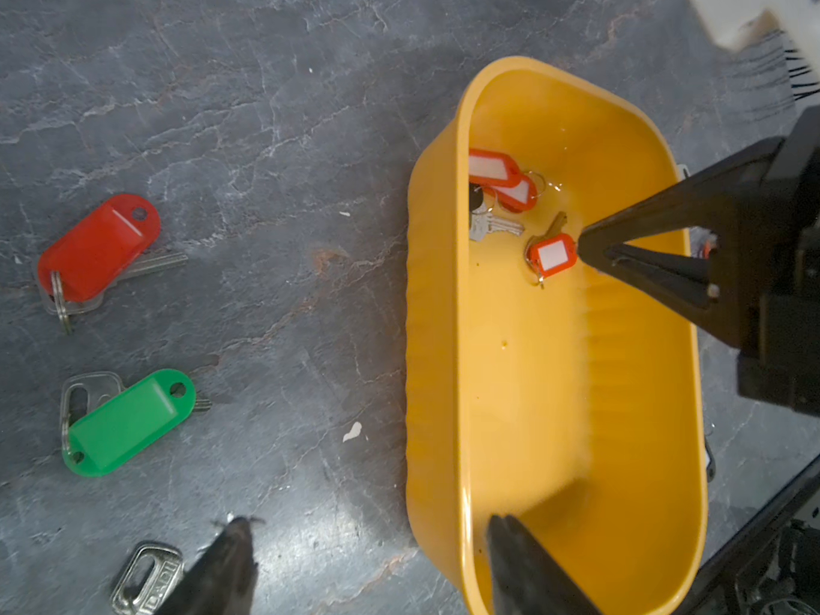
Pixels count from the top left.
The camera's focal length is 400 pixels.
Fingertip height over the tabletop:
10.1 cm
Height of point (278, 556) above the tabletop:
0.0 cm
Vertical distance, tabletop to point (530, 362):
0.0 cm
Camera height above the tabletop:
19.1 cm
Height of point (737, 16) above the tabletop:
14.0 cm
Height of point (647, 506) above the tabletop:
4.3 cm
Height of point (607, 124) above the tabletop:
5.6 cm
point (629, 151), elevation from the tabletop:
5.3 cm
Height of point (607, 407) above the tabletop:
1.9 cm
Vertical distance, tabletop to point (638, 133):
6.2 cm
